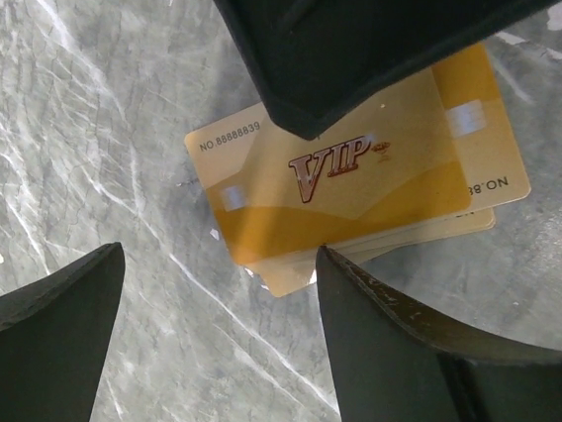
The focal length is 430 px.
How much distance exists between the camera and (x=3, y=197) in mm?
201

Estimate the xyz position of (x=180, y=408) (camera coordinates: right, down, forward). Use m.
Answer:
(-0.049, 0.096, 0.205)

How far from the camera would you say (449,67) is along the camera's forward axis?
12.7cm

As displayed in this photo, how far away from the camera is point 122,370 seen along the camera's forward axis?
0.210 m

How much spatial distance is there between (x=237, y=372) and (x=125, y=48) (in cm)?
14.3

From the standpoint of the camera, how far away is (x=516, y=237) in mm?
139

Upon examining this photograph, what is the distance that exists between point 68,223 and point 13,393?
134mm

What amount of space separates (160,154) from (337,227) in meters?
0.075

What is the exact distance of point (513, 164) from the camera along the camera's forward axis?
0.130m

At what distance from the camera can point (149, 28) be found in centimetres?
15.3

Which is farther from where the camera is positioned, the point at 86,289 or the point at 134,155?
the point at 134,155

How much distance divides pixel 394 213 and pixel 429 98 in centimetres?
3.7

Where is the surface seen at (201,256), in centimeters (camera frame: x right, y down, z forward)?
(-3.3, 1.9, 17.6)

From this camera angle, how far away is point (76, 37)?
0.163 metres

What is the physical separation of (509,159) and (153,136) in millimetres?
123

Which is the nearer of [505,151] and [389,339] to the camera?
[389,339]

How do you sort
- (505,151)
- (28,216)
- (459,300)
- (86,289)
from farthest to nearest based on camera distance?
(28,216) > (459,300) > (505,151) > (86,289)

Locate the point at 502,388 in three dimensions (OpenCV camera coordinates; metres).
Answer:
(0.025, 0.020, 0.050)

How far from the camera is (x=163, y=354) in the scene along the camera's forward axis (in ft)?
0.649

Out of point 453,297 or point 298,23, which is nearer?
point 298,23

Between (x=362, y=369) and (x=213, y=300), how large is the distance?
9.5 cm

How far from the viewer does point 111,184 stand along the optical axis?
17.9 cm

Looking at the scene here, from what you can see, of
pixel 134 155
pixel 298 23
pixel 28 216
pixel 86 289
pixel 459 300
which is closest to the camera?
pixel 298 23
